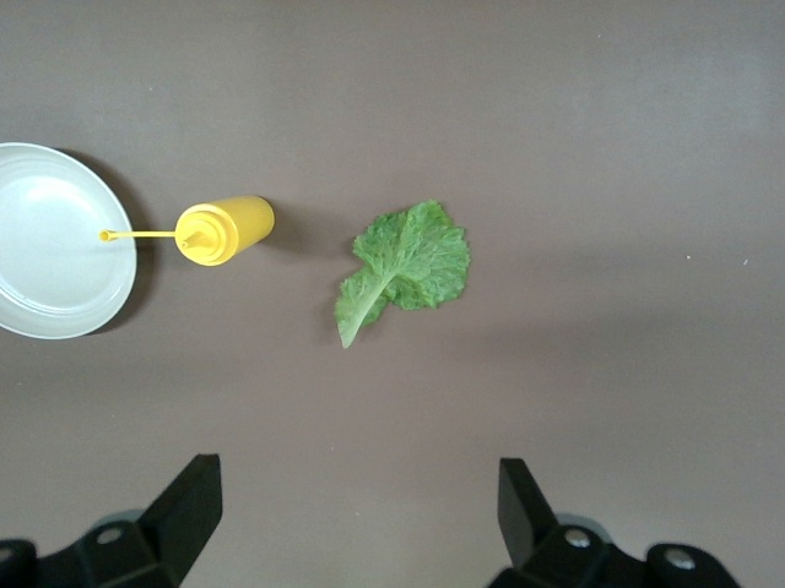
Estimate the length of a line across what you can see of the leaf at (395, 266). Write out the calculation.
True size ≈ 14.4 cm
Edges: (338, 293), (463, 236)
Size in the image = √((463 - 338)² + (293 - 236)²) = 137 px
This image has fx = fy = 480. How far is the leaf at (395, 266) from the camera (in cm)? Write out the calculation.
Distance from the camera = focal length × true size / size in the image = 480 × 14.4 / 137 = 50.5 cm
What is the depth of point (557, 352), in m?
0.541
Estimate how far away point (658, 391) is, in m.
0.556
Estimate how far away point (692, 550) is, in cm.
9.8
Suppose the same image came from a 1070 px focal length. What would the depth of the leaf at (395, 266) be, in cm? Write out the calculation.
Distance from the camera = focal length × true size / size in the image = 1070 × 14.4 / 137 = 112.5 cm
